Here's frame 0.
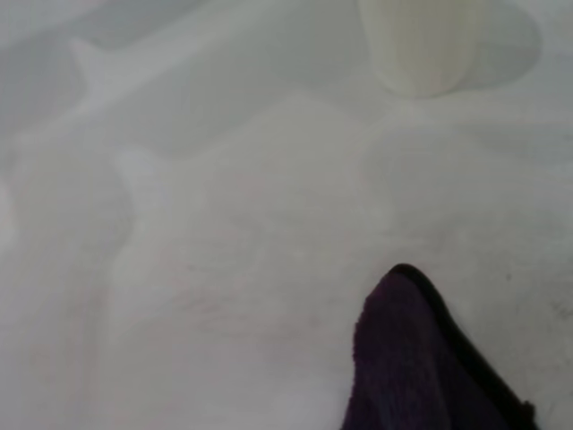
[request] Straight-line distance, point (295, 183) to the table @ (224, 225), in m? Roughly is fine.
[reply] They're about 0.04 meters apart.
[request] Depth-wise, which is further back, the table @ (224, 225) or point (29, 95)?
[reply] Probably point (29, 95).
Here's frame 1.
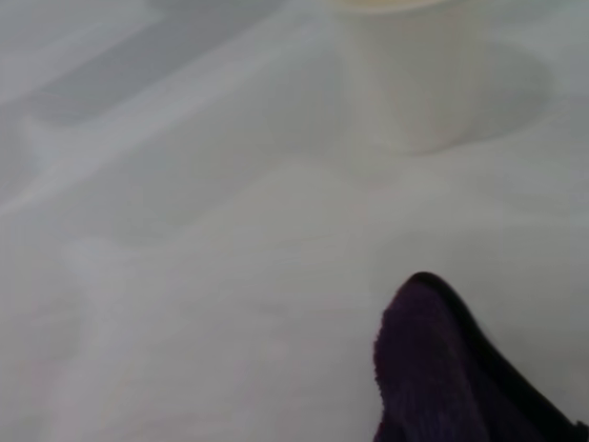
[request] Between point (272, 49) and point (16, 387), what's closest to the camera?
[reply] Point (16, 387) is nearer.
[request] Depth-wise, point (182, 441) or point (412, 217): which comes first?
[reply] Looks like point (182, 441).
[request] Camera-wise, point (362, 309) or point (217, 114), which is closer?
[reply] Point (362, 309) sits closer.
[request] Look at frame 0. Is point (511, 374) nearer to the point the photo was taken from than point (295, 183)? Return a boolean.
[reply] True
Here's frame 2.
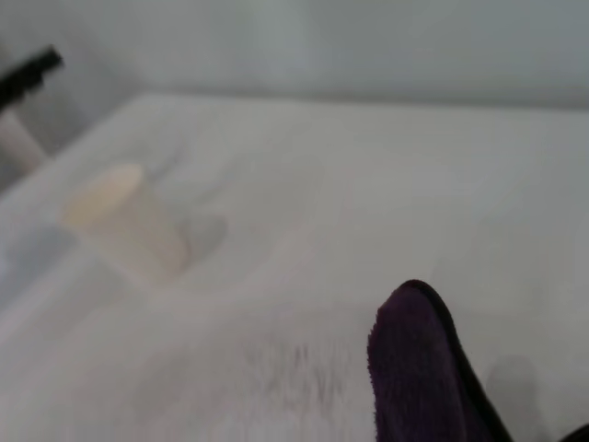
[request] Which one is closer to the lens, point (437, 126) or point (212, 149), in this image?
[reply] Closer: point (437, 126)
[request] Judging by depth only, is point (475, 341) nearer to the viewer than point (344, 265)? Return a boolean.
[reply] True
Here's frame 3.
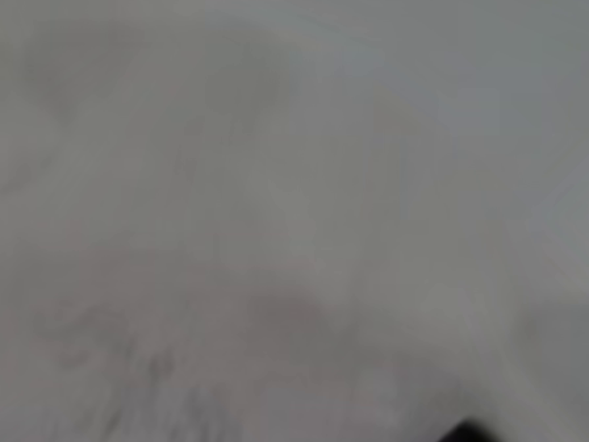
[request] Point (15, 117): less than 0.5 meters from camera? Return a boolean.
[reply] True
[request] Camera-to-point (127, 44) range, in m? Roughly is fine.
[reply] Maybe 0.33 meters.
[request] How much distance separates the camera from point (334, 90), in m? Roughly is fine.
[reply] Close to 0.32 meters.
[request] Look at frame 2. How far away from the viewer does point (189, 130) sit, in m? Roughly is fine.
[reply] 0.64 meters or so.
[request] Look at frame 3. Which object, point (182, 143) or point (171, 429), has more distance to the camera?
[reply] Point (182, 143), by depth.
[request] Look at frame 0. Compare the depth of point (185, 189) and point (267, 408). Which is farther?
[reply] Farther: point (185, 189)
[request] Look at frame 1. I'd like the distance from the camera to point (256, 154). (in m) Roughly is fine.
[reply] 0.29 meters, roughly.
